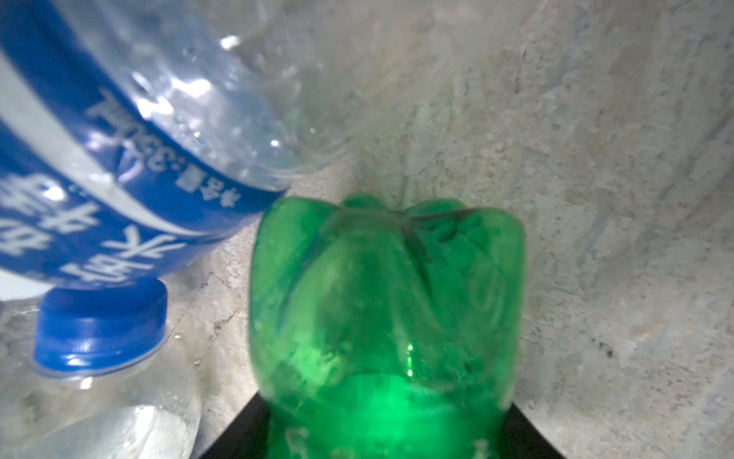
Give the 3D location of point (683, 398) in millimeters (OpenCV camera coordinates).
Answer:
(101, 54, 85)

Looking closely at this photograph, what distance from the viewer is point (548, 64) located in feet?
0.253

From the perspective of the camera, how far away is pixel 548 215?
8.4 cm

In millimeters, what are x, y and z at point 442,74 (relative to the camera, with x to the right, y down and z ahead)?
(21, -45, 82)

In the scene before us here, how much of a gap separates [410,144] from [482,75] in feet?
0.094

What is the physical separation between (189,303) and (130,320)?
0.110 ft

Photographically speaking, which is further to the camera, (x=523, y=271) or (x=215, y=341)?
(x=215, y=341)

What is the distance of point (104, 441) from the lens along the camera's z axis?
0.258 ft

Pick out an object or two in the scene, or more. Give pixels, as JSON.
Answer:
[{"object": "green bottle", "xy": [388, 298]}]

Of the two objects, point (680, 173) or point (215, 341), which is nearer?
point (680, 173)

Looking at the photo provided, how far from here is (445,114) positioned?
0.084 m

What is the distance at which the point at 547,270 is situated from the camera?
0.283ft

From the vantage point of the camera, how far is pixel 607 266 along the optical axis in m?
0.083

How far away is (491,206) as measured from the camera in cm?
8.6

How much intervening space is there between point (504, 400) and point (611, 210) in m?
0.063

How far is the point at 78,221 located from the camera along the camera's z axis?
0.045 meters

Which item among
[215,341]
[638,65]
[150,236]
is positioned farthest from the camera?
[215,341]

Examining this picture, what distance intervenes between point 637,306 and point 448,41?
0.099 meters
